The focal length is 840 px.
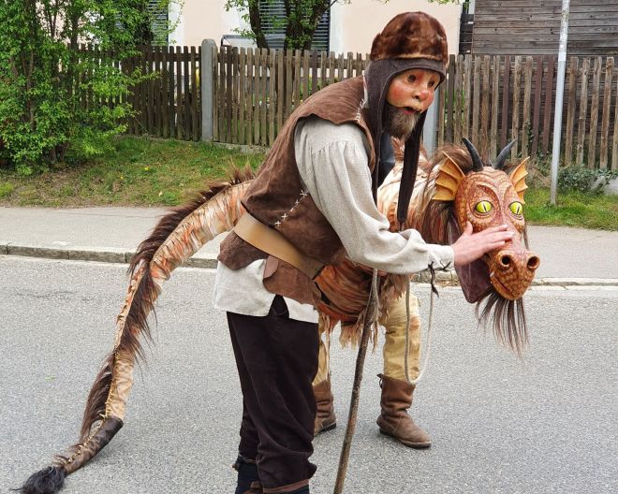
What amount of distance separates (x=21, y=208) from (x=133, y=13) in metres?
3.26

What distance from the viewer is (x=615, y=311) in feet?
22.6

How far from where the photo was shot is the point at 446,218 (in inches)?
142

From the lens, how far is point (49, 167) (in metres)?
11.6

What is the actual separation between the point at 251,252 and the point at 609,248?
6863mm

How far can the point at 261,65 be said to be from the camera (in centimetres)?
1273

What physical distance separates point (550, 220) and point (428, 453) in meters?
6.00

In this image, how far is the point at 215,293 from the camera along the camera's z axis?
9.68 ft

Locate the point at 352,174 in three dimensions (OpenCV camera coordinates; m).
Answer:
(0.13, -0.22, 2.59)

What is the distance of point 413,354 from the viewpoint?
4.34 metres

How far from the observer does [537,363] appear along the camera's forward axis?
5.65 metres

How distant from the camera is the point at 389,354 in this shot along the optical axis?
4.37m

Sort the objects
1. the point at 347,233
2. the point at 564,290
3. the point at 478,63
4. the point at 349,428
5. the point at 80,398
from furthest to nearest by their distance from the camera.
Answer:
1. the point at 478,63
2. the point at 564,290
3. the point at 80,398
4. the point at 349,428
5. the point at 347,233

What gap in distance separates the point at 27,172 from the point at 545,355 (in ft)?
25.3

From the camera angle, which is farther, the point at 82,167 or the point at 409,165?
the point at 82,167

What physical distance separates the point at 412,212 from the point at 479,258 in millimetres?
491

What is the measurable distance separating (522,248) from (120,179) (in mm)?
8966

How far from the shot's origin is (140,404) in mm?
4883

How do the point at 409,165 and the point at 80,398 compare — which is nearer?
the point at 409,165

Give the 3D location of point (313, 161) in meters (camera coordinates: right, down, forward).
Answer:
(0.01, -0.26, 2.61)

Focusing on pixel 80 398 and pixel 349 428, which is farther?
pixel 80 398

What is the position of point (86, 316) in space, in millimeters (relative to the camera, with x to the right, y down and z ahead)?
(-1720, 540, 6516)

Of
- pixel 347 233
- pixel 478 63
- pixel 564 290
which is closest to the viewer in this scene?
pixel 347 233
